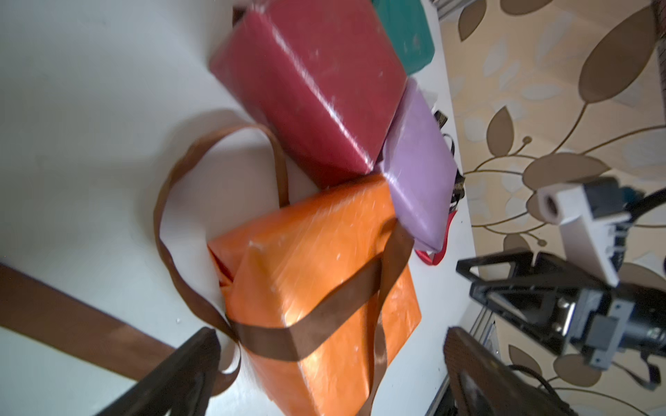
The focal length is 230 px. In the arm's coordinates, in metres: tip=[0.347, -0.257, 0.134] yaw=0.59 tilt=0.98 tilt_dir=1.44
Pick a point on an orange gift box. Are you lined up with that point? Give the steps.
Orange gift box: at (288, 257)
Spot straight below the gripper: (277, 320)
Offset right in the picture ~ 0.003 m
Offset up in the picture ~ 0.031 m
Picture right, in the arm's axes = (cos(yaw), sin(yaw)) = (cos(0.59), sin(0.59)) = (0.831, 0.556)
Picture up, in the arm's axes = (-sin(yaw), cos(yaw)) = (-0.556, 0.831)
Move = offset right * picture right + offset up * picture up = 0.003 * (0.831, 0.556) + 0.031 * (-0.556, 0.831) = (-0.015, 0.027) m
New position = tip + move = (0.347, -0.257) + (-0.015, 0.027) = (0.332, -0.230) m
Length of the move = sqrt((-0.015)**2 + 0.027**2) = 0.031 m
Lined up (within 0.02 m)? 0.031 >= 0.02, so no
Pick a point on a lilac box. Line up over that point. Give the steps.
Lilac box: at (417, 166)
Spot straight below the gripper: (277, 320)
Offset right in the picture ~ 0.152 m
Offset up in the picture ~ 0.120 m
Picture right, in the arm's axes = (cos(yaw), sin(yaw)) = (cos(0.59), sin(0.59)) = (0.831, 0.556)
Picture up, in the arm's axes = (-sin(yaw), cos(yaw)) = (-0.556, 0.831)
Move = offset right * picture right + offset up * picture up = 0.152 * (0.831, 0.556) + 0.120 * (-0.556, 0.831) = (0.060, 0.184) m
New position = tip + move = (0.347, -0.257) + (0.060, 0.184) = (0.407, -0.073) m
Length of the move = sqrt(0.060**2 + 0.184**2) = 0.194 m
Lined up before moving (within 0.02 m)? 0.194 >= 0.02, so no
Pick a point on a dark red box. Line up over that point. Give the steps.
Dark red box: at (306, 61)
Spot straight below the gripper: (277, 320)
Offset right in the picture ~ 0.008 m
Offset up in the picture ~ 0.151 m
Picture right, in the arm's axes = (cos(yaw), sin(yaw)) = (cos(0.59), sin(0.59)) = (0.831, 0.556)
Picture up, in the arm's axes = (-sin(yaw), cos(yaw)) = (-0.556, 0.831)
Move = offset right * picture right + offset up * picture up = 0.008 * (0.831, 0.556) + 0.151 * (-0.556, 0.831) = (-0.077, 0.130) m
New position = tip + move = (0.347, -0.257) + (-0.077, 0.130) = (0.270, -0.127) m
Length of the move = sqrt((-0.077)**2 + 0.130**2) = 0.151 m
Lined up before moving (within 0.02 m)? 0.151 >= 0.02, so no
